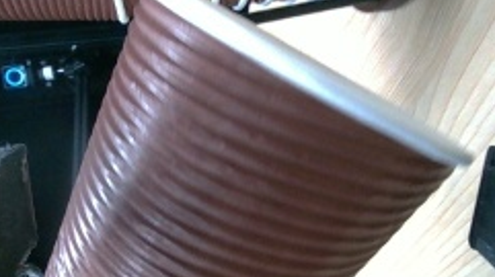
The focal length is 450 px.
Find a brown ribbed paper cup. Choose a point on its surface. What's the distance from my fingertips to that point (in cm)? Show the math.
Where the fingertips would meet: pixel (250, 161), depth: about 11.2 cm
Brown ribbed paper cup: pixel (259, 171), depth: about 7.8 cm
Forward = object depth - fingertip depth = 7.8 - 11.2 = -3.4 cm
Right of the fingertips: about -0.1 cm
Down from the fingertips: about 0.0 cm
Total distance = sqrt(forward^2 + right^2 + down^2) = sqrt((-3.4)^2 + (-0.1)^2 + 0.0^2) = 3.4 cm
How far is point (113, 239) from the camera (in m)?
0.093
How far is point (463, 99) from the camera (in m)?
0.193
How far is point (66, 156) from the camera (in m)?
1.304
